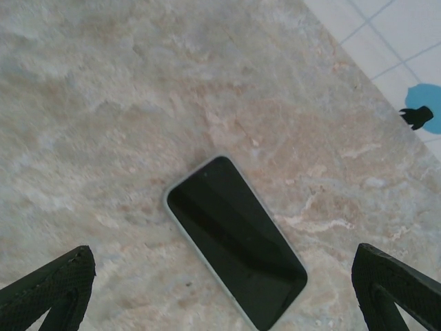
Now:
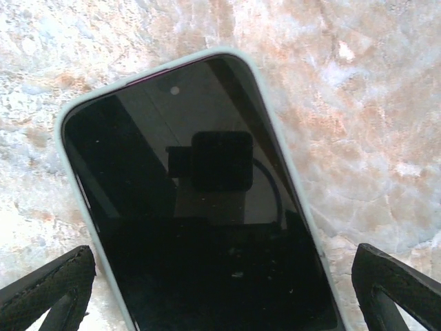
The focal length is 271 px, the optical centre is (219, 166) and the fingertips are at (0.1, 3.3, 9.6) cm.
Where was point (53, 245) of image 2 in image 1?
[167, 256]
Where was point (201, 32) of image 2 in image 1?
[202, 147]
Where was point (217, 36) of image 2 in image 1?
[208, 148]
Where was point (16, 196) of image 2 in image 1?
[144, 239]
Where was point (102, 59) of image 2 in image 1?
[165, 168]
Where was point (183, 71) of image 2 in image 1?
[207, 166]
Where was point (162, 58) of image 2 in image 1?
[190, 162]
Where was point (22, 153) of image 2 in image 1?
[142, 219]
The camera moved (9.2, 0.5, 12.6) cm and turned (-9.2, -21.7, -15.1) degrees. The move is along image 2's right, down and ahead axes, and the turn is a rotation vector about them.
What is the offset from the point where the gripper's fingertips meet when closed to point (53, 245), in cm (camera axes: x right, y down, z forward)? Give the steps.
Same point in image 1: (167, 256)
Lens distortion: small
With the camera's turn undone = (167, 256) rotated by (9.2, 21.7, 15.1) degrees = (255, 206)
Parallax in x = 255 - 53 = 202 px
Pixels from centre = 255 - 219 = 36 px
Depth = (focal length × move right - pixels from centre × move ahead) / parallax = (271 × 9.2 - 36 × 12.6) / 202 = (2493.2 - 453.6) / 202 = 2039.6 / 202 = 10.1 cm
Right of the camera = (x - centre x) × depth / focal length = (53 - 219) × 10.1 / 271 = -6.2 cm
Down from the camera = (y - centre y) × depth / focal length = (245 - 166) × 10.1 / 271 = 2.9 cm
Offset = (right, down, depth) - fingertips = (-6.2, 2.9, 10.1) - (0.1, 3.3, 9.6) = (-6.3, -0.4, 0.5) cm
If I closed now, would that point be between the fingertips? no
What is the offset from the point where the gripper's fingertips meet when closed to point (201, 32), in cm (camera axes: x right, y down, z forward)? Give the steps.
Same point in image 1: (202, 147)
Lens distortion: small
With the camera's turn undone = (202, 147) rotated by (9.2, 21.7, 15.1) degrees = (320, 110)
Parallax in x = 320 - 201 = 119 px
Pixels from centre = 320 - 219 = 101 px
Depth = (focal length × move right - pixels from centre × move ahead) / parallax = (271 × 9.2 - 101 × 12.6) / 119 = (2493.2 - 1272.6) / 119 = 1220.6 / 119 = 10.3 cm
Right of the camera = (x - centre x) × depth / focal length = (201 - 219) × 10.3 / 271 = -0.7 cm
Down from the camera = (y - centre y) × depth / focal length = (32 - 166) × 10.3 / 271 = -5.1 cm
Offset = (right, down, depth) - fingertips = (-0.7, -5.1, 10.3) - (0.1, 3.3, 9.6) = (-0.8, -8.4, 0.7) cm
If I closed now, would that point be between the fingertips? no
